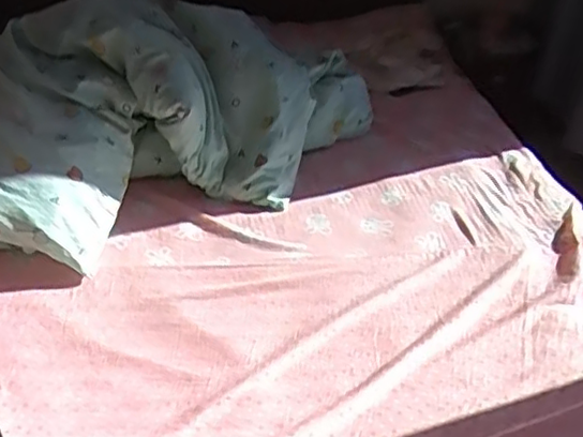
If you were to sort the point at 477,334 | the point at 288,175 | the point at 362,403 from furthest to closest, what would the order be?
the point at 288,175
the point at 477,334
the point at 362,403

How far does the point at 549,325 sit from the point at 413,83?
2.877ft

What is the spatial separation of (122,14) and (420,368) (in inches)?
37.28

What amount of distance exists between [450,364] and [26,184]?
85.7 cm

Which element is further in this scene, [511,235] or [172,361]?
[511,235]

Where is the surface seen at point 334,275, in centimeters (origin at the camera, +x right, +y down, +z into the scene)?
(8.5, 11.3, 136.5)

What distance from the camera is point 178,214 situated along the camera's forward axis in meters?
1.529

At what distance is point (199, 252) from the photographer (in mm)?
1417

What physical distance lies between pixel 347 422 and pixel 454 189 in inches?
28.39

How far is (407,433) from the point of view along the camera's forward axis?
3.567 feet

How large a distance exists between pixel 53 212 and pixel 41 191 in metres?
0.047

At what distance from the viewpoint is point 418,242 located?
1.478 meters

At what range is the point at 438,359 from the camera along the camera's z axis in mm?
1215

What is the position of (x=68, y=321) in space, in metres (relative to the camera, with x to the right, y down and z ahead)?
(-0.415, 0.191, 1.256)

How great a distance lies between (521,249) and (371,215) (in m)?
0.319

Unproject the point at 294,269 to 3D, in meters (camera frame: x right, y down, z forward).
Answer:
(0.005, 0.103, 1.387)

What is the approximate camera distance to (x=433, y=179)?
1.651 meters

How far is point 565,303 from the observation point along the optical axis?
4.457 feet

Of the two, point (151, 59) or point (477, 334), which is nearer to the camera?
point (477, 334)

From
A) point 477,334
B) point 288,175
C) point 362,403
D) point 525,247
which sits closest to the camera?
point 362,403

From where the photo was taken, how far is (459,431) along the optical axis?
42.92 inches

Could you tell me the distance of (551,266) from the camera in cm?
141.1

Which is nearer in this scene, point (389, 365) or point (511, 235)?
point (389, 365)
